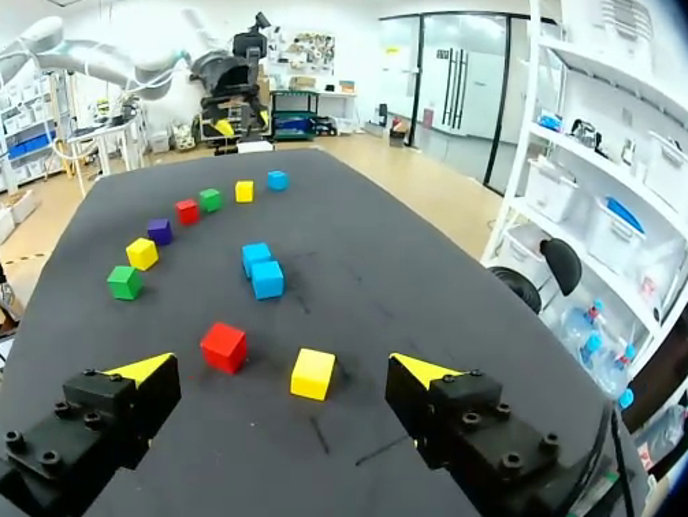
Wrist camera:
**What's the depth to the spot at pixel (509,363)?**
The depth is 11.0in.

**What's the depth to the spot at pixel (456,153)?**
The depth is 144.6in.

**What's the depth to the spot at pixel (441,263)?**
The depth is 16.7in.

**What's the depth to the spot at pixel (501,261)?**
The depth is 59.7in.

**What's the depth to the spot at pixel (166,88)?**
The depth is 20.0in.

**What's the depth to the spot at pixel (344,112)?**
The depth is 180.0in.

